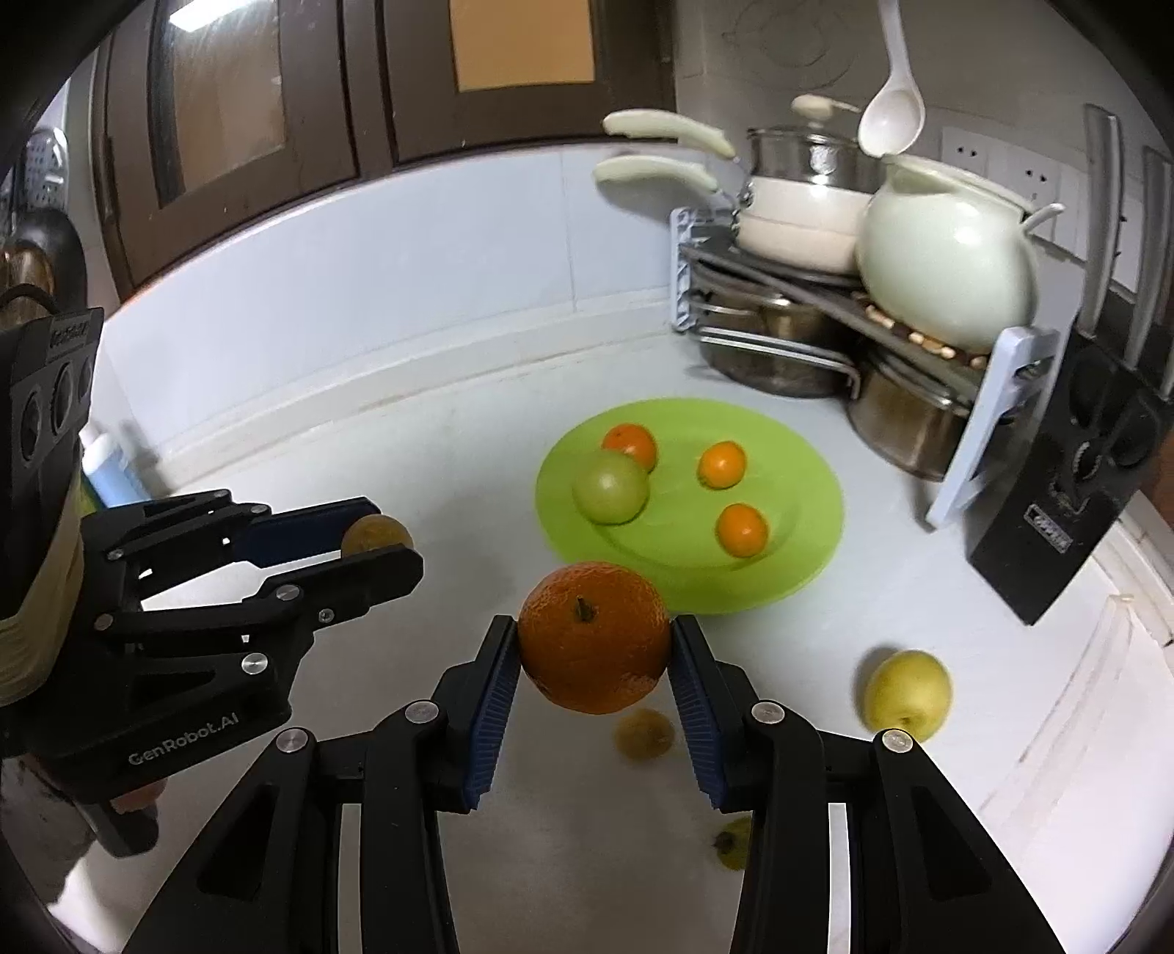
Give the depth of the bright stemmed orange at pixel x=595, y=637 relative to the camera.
Close to 9.8 cm.
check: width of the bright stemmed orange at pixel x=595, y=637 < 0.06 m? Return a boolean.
True
